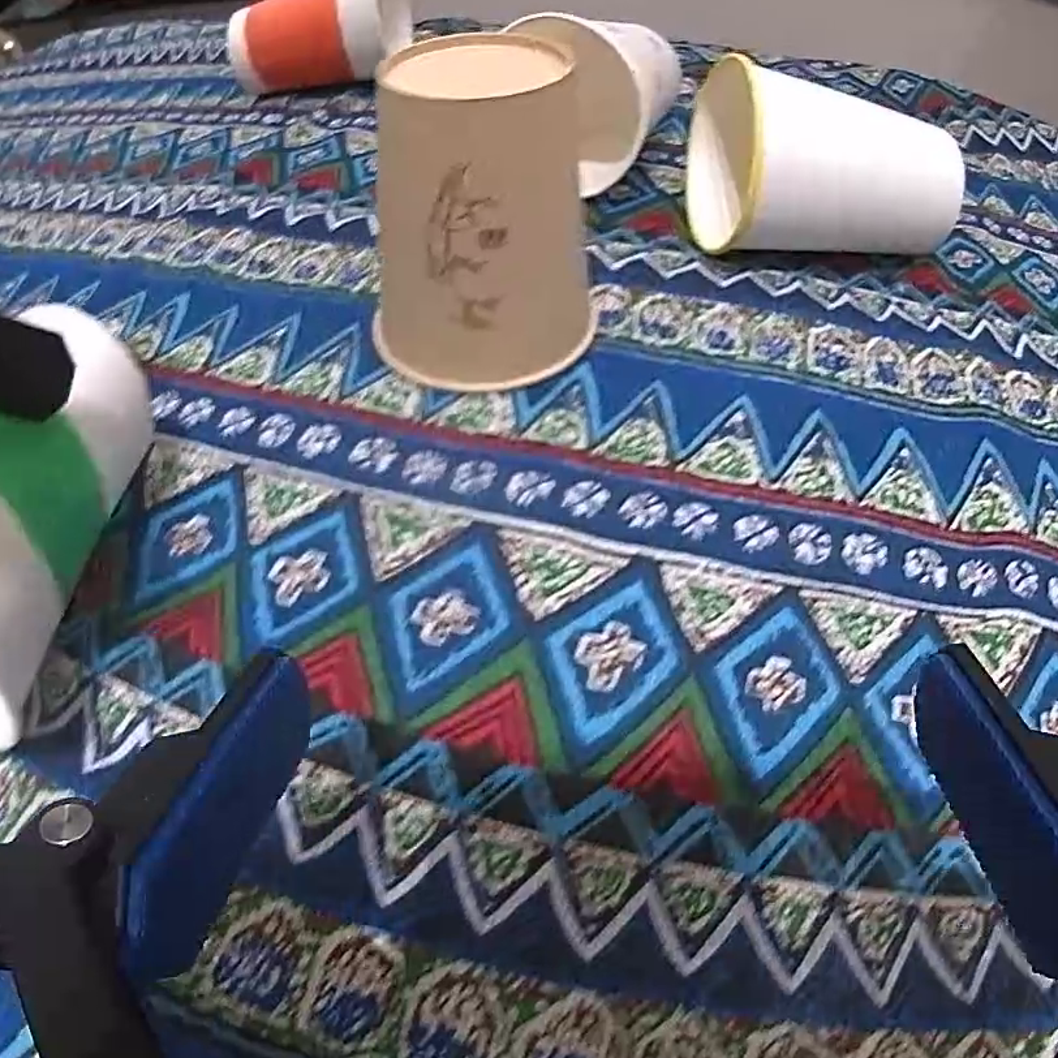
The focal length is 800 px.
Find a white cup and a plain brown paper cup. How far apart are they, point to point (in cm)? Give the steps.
White cup: pixel (629, 78), depth ≈ 27.7 cm
Plain brown paper cup: pixel (485, 278), depth ≈ 20.6 cm
Difference in the image plane ≈ 10.0 cm
Depth difference = 27.7 − 20.6 = 7.1 cm
Straight-line distance = √(difference in the image plane² + depth difference²) = √(10.0² + 7.1²) = 12.3 cm
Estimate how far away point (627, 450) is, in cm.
21.6
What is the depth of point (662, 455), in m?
0.215
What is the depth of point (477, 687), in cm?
16.2
